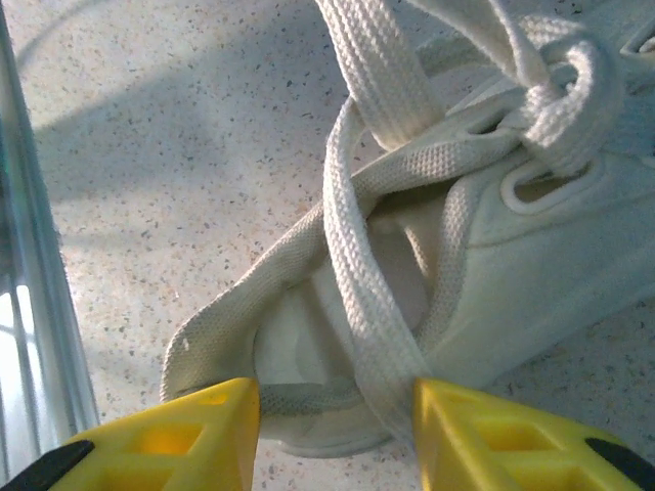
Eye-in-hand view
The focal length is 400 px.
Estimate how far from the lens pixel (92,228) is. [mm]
263
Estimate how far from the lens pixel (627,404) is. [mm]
137
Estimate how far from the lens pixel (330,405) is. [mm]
101
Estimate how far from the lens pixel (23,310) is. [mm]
272
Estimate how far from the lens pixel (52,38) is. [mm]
340
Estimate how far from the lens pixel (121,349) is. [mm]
230
